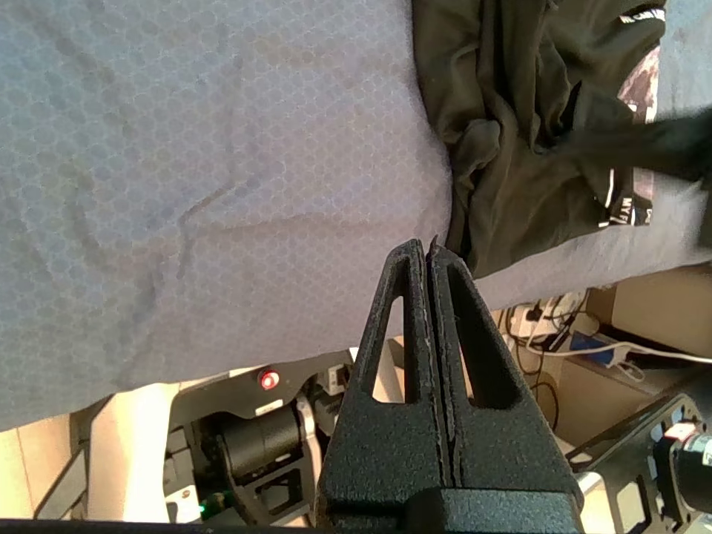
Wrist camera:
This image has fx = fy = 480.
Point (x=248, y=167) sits 24.5 cm from the camera.
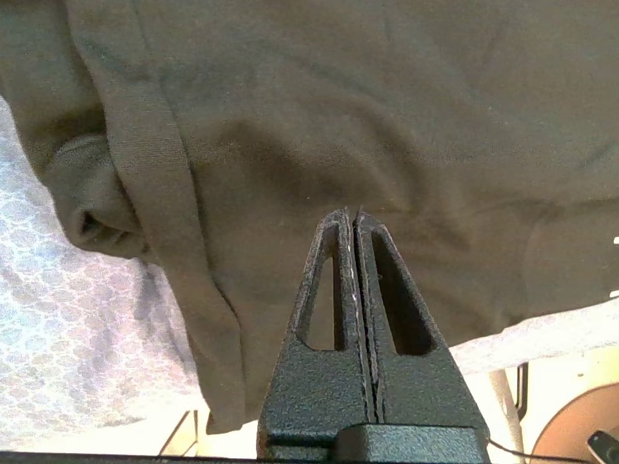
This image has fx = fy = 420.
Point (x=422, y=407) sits 7.2 cm from the camera.
